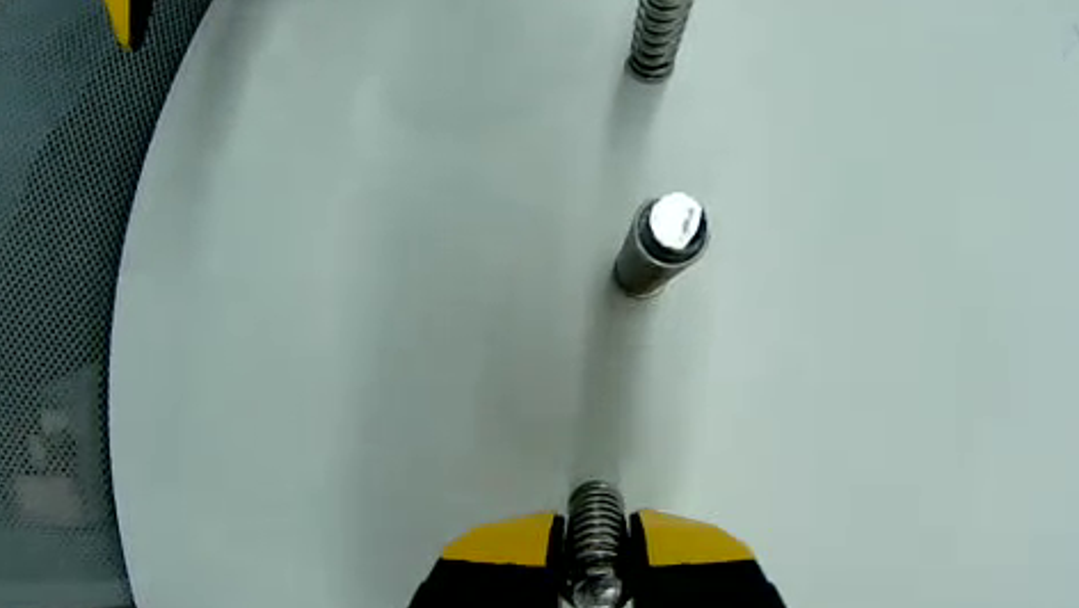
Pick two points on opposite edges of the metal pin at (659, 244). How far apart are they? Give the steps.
Actual span: about 1.4 cm
Opposite edges: (634, 219), (683, 268)
Span in the image = sqrt((683 - 634)^2 + (268 - 219)^2) = 69 px
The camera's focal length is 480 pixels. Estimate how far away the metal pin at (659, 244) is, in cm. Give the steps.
Depth = focal length * actual span / span in the image = 480 * 1.4 / 69 = 9.7 cm
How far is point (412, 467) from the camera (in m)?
0.14
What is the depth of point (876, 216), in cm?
15.6
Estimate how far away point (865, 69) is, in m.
0.16
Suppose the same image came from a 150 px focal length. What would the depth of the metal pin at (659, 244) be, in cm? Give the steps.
Depth = focal length * actual span / span in the image = 150 * 1.4 / 69 = 3.0 cm
